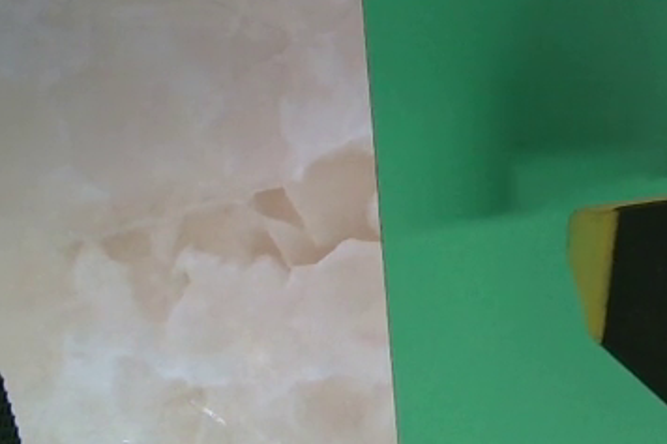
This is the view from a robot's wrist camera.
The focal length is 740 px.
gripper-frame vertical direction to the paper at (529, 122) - Down.
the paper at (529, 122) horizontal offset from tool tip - Right by 5.1 centimetres.
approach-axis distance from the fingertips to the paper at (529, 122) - 15.0 centimetres.
